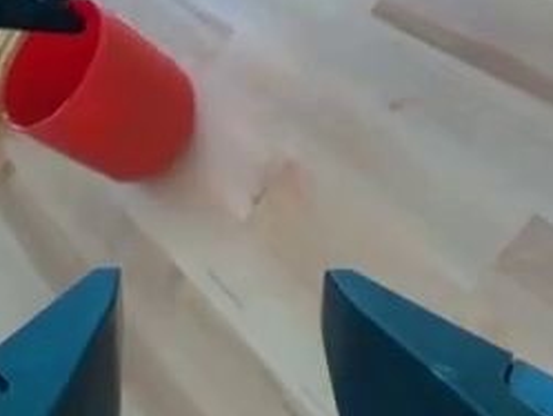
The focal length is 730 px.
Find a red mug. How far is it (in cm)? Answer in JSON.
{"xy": [98, 92], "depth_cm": 39.8}
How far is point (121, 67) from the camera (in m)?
0.407
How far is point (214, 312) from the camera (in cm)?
39.6
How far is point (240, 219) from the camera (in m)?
0.404
